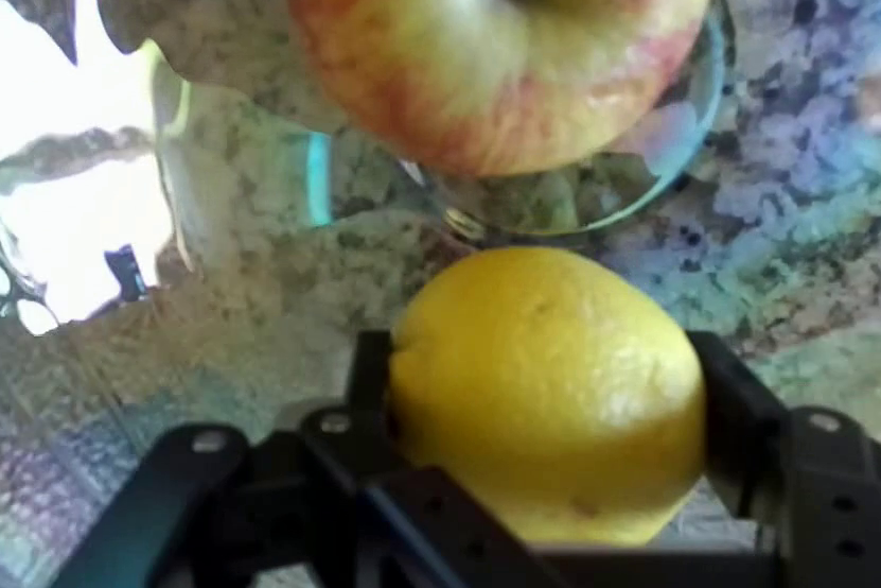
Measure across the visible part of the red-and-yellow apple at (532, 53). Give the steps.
Real span ≈ 7.1 cm
Endpoints: (304, 53), (688, 53)
Apparent span = 688 - 304 = 384 px
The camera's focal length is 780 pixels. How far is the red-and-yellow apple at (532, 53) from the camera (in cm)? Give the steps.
Distance from the camera = focal length * real span / apparent span = 780 * 7.1 / 384 = 14.4 cm
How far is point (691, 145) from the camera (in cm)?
21.2
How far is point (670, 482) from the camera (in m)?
0.137
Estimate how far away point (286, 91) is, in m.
0.213
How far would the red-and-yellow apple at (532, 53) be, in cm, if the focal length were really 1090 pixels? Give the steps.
Distance from the camera = focal length * real span / apparent span = 1090 * 7.1 / 384 = 20.2 cm
